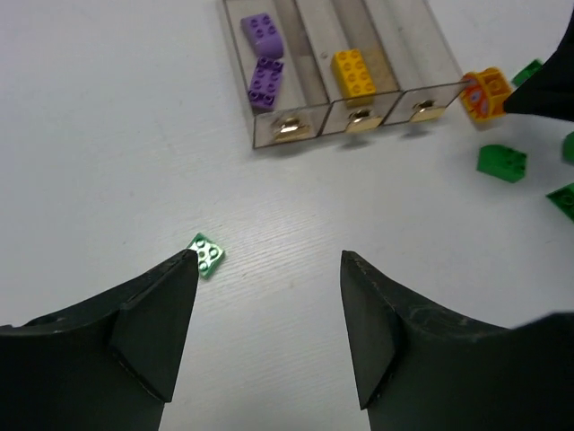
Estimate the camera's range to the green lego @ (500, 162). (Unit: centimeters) 40.2 cm
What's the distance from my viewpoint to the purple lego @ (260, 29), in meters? 0.416 m
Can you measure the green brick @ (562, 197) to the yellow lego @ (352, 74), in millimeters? 284 mm
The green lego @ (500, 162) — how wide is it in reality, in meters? 0.036 m
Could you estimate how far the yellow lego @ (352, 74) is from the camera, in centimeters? 41.0 cm
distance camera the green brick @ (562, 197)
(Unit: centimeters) 40.4 cm
